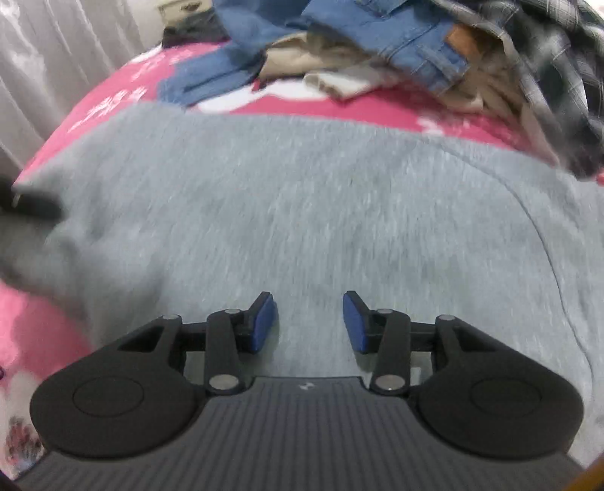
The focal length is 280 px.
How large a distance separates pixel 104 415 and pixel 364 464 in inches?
1.98

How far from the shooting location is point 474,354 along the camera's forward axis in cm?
5.9

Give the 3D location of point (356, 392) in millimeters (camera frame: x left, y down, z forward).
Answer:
(-11, 33, 53)

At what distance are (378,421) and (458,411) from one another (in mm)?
17

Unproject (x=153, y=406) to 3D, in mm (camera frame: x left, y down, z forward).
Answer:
(31, 34, 43)

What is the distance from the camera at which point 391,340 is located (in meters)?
0.075

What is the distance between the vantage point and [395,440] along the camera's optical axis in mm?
39

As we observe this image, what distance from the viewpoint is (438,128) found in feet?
0.724

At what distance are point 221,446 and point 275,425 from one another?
11mm

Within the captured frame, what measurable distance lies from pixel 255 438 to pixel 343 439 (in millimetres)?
16

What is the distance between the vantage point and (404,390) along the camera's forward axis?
53 mm

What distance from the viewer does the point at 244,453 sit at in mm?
37

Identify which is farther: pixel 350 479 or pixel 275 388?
pixel 275 388

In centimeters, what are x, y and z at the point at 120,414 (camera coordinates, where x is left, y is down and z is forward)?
(3.8, 3.5, 3.9)

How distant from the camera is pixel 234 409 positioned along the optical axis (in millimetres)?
47

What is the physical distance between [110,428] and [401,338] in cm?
7.8

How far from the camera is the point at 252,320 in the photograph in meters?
0.097

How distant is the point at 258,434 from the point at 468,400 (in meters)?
0.043

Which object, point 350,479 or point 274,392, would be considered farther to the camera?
point 274,392

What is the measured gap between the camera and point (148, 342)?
0.237ft
